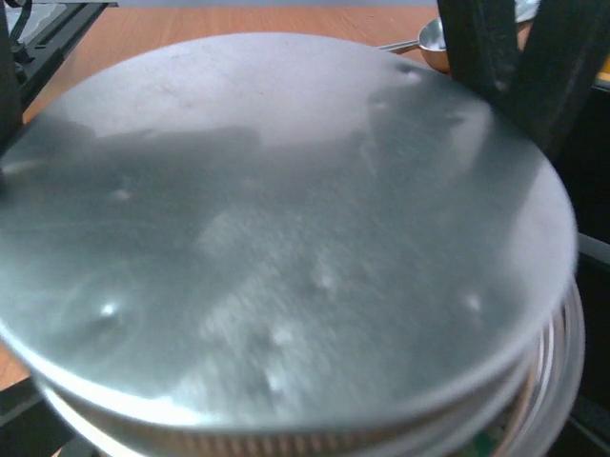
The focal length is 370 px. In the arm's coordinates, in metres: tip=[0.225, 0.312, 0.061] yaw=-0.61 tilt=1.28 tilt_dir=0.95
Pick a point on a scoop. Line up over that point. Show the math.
Scoop: pixel (431, 38)
Where the gripper would land: (309, 359)
Gap right in the image ≈ 0.117 m
Gap up in the image ≈ 0.342 m
Image right, in the arm's axes = (cos(yaw), sin(yaw)) = (cos(-0.61), sin(-0.61)) = (0.820, -0.573)
Image up, in the arm's axes = (-sin(yaw), cos(yaw)) = (0.573, 0.820)
Move = gap right * image right + gap up * image up = 0.117 * (0.820, -0.573) + 0.342 * (0.573, 0.820) = (0.292, 0.213) m
New position = tip + move = (0.225, 0.312) + (0.292, 0.213) = (0.517, 0.525) m
Distance to move = sqrt(0.292^2 + 0.213^2) = 0.361 m
Lined up already (within 0.02 m)? 0.361 >= 0.02, so no
